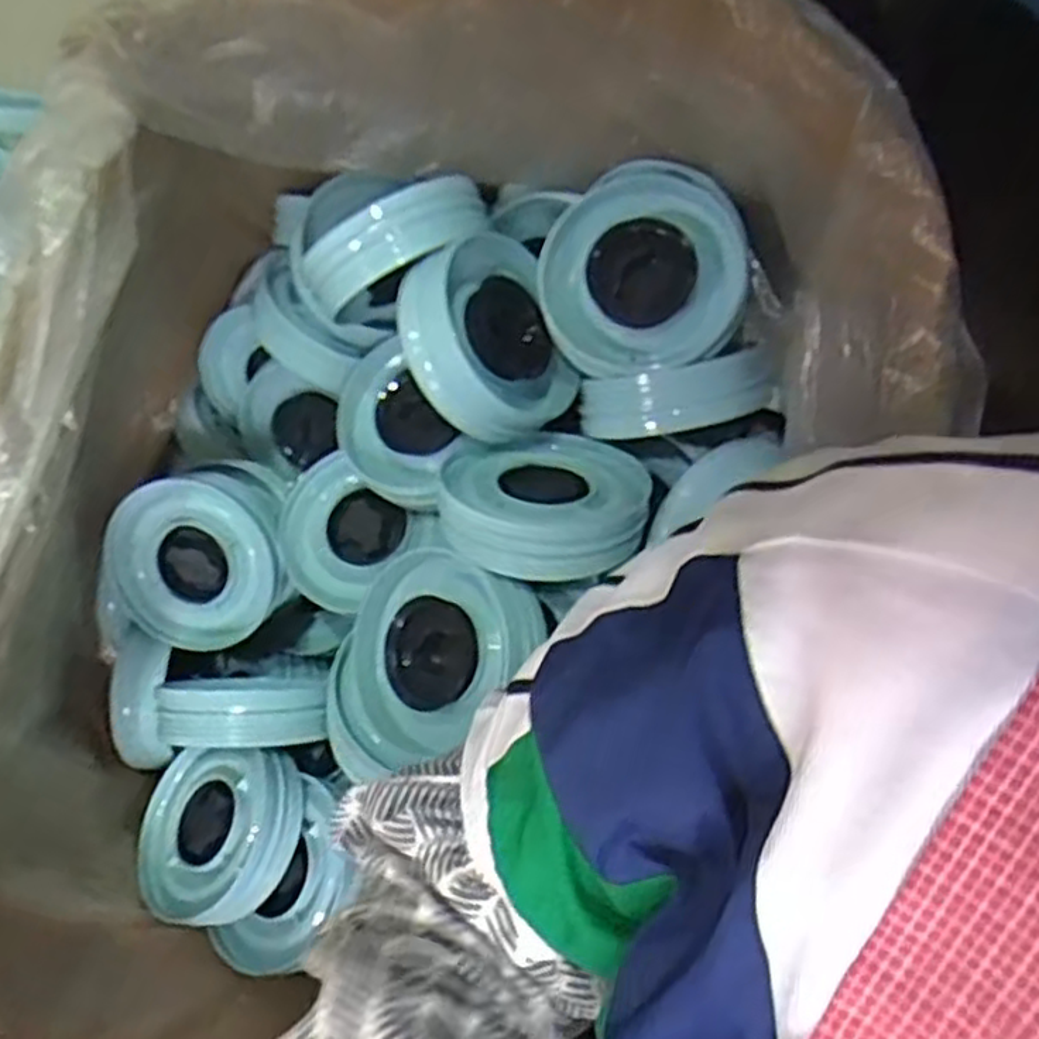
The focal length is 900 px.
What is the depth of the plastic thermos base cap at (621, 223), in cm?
60.9
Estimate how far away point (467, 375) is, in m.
0.580
